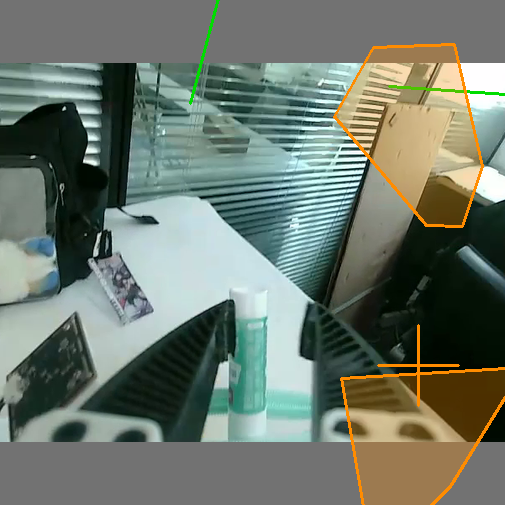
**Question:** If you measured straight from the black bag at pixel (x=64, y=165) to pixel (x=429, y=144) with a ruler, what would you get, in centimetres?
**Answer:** approx. 116.3 cm

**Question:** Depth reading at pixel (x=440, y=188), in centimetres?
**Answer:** approx. 148.4 cm

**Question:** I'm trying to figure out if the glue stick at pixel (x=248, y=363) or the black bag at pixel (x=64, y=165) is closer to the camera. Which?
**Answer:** the glue stick

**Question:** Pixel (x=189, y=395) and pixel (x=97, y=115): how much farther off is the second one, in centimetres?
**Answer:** approx. 54.3 cm

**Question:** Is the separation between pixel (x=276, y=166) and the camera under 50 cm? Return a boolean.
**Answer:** false

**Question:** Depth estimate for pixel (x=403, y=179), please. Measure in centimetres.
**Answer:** approx. 125.4 cm

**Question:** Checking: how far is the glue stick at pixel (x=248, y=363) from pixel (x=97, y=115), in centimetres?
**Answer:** approx. 62.0 cm

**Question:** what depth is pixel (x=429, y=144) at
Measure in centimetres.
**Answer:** approx. 124.9 cm

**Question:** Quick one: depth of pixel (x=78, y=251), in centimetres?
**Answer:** approx. 49.7 cm

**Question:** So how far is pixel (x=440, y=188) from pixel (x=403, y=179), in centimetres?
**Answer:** approx. 33.1 cm

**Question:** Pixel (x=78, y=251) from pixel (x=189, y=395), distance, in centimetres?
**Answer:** approx. 46.0 cm

